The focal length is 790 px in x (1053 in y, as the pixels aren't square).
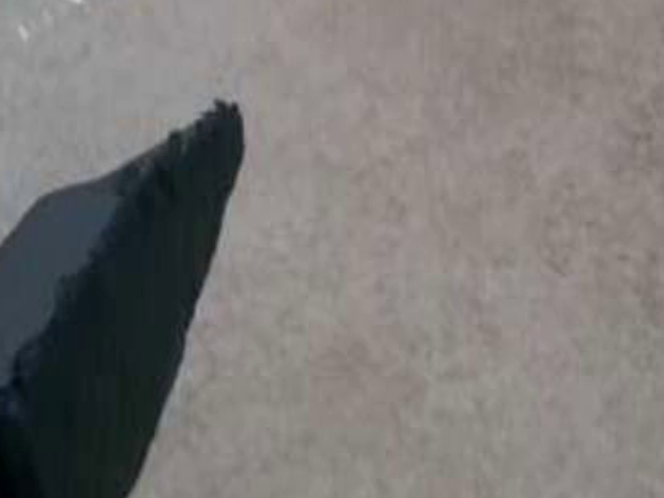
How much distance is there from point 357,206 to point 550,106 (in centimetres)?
14.4

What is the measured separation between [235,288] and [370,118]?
12.4 centimetres

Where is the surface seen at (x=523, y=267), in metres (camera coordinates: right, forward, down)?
(0.114, 0.459, 0.009)

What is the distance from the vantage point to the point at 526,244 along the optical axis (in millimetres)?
467

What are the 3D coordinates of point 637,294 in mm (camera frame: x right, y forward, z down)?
(179, 443, 22)

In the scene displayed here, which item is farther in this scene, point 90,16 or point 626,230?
point 90,16

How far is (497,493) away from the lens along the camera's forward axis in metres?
0.398

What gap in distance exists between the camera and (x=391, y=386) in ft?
1.417

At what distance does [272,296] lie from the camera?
46.6 cm

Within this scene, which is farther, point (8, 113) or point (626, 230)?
point (8, 113)

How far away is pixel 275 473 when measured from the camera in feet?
1.364

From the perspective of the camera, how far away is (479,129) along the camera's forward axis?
0.513 metres

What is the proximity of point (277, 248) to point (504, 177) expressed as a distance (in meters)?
0.143

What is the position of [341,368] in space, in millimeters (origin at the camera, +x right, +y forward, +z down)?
(8, 440, 48)

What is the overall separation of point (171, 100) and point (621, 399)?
0.320 metres

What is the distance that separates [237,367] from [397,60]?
0.199m

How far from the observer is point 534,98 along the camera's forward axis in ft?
1.710

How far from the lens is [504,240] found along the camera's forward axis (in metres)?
0.470

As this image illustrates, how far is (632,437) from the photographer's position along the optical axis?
1.322 ft

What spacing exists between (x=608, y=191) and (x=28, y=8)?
41.4cm
